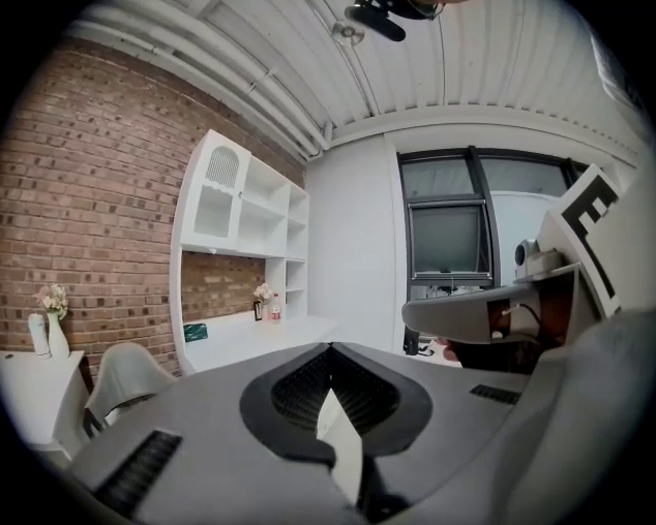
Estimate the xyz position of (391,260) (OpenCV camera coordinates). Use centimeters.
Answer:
(58.5, -1.4, 137.4)

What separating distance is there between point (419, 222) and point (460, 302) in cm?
180.7

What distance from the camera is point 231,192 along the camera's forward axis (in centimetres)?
75.2

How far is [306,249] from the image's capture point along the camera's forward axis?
4.737ft

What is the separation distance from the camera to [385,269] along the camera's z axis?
1392 millimetres

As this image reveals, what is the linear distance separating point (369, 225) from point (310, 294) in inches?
37.81

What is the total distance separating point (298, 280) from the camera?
1433 millimetres

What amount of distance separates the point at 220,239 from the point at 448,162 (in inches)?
96.48

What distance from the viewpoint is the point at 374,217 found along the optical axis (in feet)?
4.83

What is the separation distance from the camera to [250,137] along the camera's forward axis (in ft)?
3.74

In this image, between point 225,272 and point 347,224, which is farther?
point 347,224

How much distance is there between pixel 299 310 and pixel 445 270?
1.55 meters

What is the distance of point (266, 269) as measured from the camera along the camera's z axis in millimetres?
1253

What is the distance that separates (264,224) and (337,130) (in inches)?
60.13

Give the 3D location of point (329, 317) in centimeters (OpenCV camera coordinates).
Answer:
(1.6, 58.5, 158.7)

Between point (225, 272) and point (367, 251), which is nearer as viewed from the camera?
point (225, 272)

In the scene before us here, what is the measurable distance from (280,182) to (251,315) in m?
1.12

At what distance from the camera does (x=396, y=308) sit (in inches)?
51.76

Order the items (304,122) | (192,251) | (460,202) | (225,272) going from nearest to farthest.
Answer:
(192,251), (225,272), (304,122), (460,202)

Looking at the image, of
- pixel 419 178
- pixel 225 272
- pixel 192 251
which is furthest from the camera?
pixel 419 178

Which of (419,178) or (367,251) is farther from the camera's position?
(419,178)

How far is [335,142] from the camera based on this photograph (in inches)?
63.66

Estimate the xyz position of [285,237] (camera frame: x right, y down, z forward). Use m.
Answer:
(-0.335, -0.198, 1.183)
